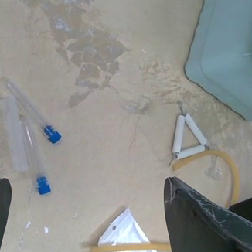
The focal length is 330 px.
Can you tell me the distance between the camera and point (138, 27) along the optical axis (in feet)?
1.494

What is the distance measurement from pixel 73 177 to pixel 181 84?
0.215 m

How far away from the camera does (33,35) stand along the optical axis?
36.8 centimetres

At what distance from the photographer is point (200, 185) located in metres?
0.494

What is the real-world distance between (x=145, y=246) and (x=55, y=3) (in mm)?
318

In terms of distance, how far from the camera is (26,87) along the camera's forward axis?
0.358m

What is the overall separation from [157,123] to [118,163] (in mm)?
84

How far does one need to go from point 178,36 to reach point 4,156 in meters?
0.305

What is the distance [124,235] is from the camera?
408mm

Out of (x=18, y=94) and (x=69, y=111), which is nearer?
(x=18, y=94)

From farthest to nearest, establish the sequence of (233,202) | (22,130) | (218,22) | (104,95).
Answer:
(233,202) → (218,22) → (104,95) → (22,130)

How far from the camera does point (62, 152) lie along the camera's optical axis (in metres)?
0.374

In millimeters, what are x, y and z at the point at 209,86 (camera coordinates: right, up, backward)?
(119, 56, -491)

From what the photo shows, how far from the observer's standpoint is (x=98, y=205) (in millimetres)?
395

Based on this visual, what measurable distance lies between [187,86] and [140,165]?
0.145 metres

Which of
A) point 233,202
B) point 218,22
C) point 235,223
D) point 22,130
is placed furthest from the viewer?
point 233,202

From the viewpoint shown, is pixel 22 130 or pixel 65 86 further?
pixel 65 86

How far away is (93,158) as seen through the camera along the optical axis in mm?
397

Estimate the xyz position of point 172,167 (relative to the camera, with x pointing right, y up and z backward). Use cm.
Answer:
(6.3, -5.7, -46.5)

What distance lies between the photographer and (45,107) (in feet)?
1.209

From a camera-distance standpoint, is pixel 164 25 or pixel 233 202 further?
pixel 233 202

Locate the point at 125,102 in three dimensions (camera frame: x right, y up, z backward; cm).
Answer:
(-0.1, 3.0, -43.1)

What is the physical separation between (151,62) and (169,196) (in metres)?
0.345
